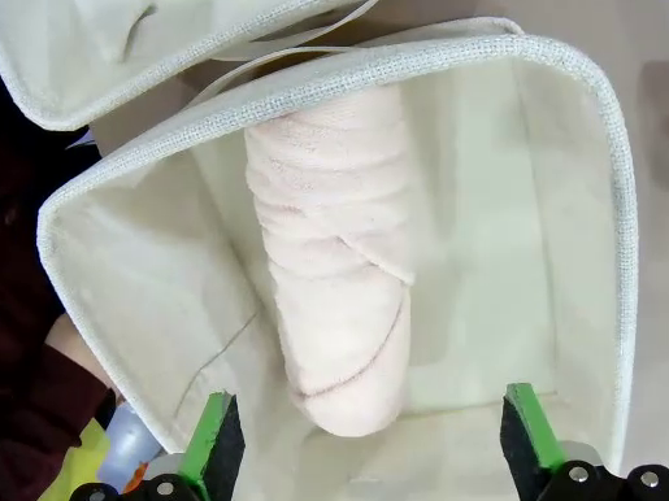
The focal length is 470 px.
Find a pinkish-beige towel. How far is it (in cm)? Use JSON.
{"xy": [333, 301], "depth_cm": 23.5}
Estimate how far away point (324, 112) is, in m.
0.19
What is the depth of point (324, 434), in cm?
36.8
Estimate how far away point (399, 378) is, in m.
0.28
